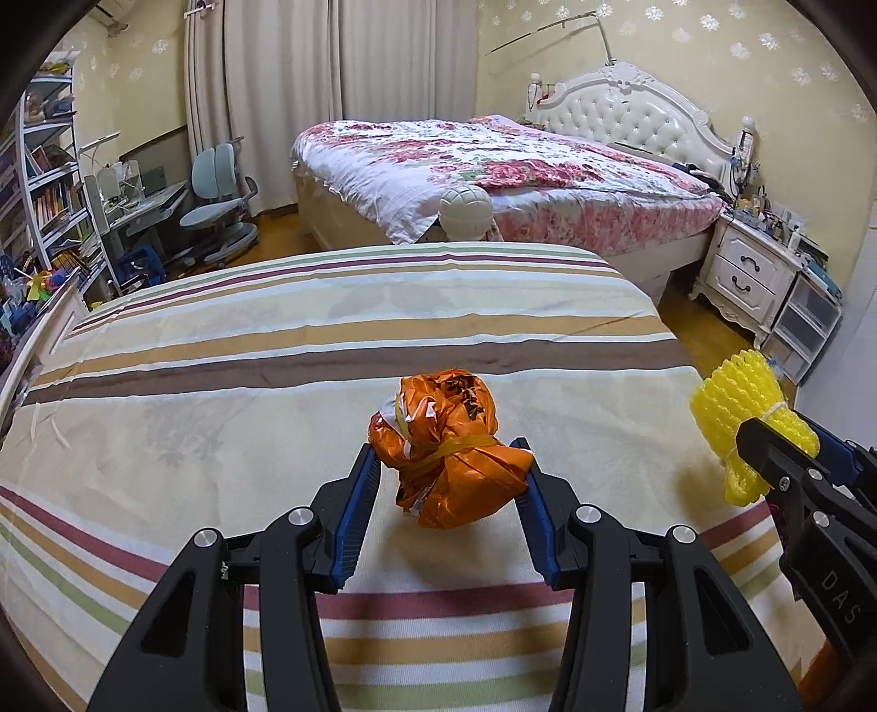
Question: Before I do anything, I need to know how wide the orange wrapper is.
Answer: roughly 3.9 cm

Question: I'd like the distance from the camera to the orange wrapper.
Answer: roughly 10.3 cm

